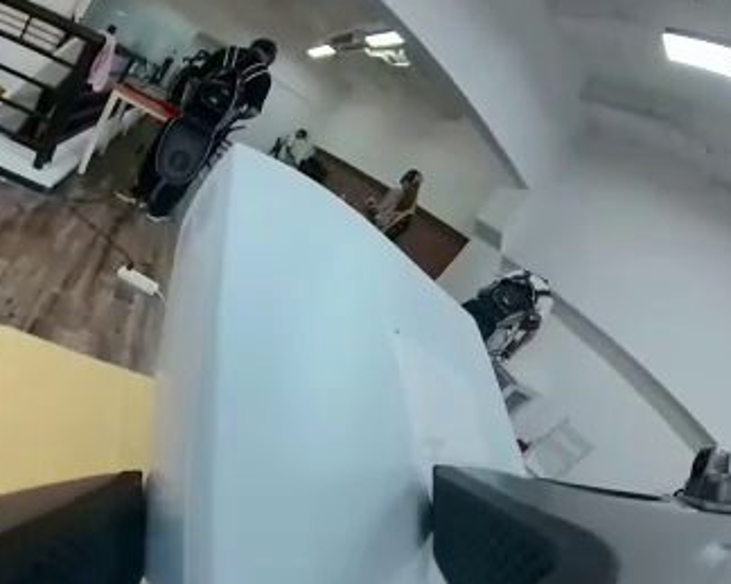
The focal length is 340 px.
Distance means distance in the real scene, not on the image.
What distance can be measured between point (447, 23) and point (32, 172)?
2978 millimetres

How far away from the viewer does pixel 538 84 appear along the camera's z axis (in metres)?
2.761

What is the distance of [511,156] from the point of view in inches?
121.10

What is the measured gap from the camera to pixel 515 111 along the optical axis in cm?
281.9

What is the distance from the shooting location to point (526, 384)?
298.8 centimetres

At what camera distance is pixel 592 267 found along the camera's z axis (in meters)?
2.972

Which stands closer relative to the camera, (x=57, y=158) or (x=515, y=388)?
(x=57, y=158)

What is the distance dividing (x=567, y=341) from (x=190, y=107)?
354.2 cm

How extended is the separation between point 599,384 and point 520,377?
69.3 cm

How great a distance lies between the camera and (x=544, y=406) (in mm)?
2847

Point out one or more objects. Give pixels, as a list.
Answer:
- slab [287,481]

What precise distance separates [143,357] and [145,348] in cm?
5.7

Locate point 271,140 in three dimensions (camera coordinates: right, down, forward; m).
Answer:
(-1.878, -3.209, 6.654)

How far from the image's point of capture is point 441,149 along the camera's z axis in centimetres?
487.7

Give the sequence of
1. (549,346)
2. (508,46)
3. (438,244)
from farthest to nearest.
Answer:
(438,244)
(549,346)
(508,46)

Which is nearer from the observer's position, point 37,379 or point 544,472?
point 37,379

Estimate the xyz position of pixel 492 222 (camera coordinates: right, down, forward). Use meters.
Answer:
(1.375, -0.750, 3.624)

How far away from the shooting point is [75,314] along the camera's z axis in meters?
1.091
